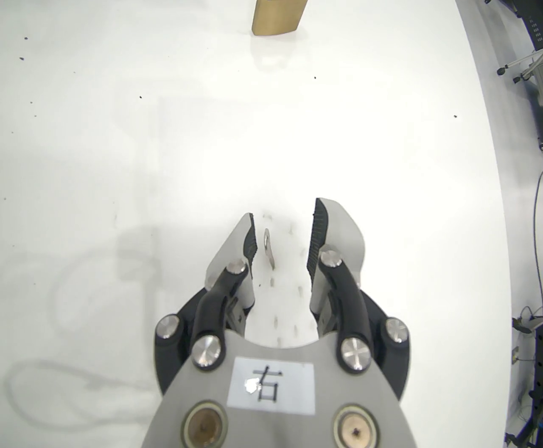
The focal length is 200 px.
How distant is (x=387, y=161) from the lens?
19.6 centimetres

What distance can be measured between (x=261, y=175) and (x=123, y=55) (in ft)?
0.468

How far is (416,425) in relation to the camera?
6.83 inches

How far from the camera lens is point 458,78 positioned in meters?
0.248

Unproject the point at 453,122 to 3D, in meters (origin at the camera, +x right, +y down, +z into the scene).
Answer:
(0.207, -0.107, 0.233)

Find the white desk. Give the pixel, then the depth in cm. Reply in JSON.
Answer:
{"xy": [382, 127], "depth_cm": 19.9}

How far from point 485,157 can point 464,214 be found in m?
0.095

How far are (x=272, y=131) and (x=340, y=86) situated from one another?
87 millimetres

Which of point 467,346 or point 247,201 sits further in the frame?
point 467,346

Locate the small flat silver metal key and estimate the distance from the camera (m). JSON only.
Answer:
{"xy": [269, 248], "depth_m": 0.155}

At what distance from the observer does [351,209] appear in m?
0.179

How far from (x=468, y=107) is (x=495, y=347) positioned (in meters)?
0.295

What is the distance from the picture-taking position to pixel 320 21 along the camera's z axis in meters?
0.196

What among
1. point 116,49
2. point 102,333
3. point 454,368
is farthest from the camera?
point 454,368

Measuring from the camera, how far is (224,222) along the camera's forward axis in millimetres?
150

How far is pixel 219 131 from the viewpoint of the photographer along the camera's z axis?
0.157 m

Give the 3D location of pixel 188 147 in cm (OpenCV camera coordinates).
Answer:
(-6.6, -4.9, 15.0)

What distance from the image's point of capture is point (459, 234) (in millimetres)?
215

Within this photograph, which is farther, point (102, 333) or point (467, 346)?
point (467, 346)
